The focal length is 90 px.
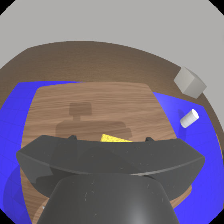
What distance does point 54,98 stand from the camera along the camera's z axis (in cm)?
23.0

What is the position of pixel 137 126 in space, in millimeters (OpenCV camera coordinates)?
(64, 37, 227)

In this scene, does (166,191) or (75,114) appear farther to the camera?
(75,114)

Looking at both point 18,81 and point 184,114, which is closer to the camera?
point 184,114

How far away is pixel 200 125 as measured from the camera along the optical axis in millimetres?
293

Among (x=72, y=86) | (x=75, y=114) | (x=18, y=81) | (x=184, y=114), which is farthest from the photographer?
(x=18, y=81)

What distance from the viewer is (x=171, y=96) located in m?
0.353

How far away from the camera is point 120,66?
1.909 meters

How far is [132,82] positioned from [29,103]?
1622 millimetres

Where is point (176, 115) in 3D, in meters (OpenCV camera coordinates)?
(0.241, 0.014, 0.287)

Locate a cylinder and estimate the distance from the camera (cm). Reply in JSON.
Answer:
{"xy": [189, 118], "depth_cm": 23.2}

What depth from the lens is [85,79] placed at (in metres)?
1.406

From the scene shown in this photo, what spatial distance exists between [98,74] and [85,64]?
1.615 ft

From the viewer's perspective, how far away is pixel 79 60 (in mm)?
1823

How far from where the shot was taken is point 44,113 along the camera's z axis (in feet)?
0.645

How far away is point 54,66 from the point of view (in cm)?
155.1

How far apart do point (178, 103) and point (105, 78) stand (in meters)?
1.356

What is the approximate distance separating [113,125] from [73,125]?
0.095 meters
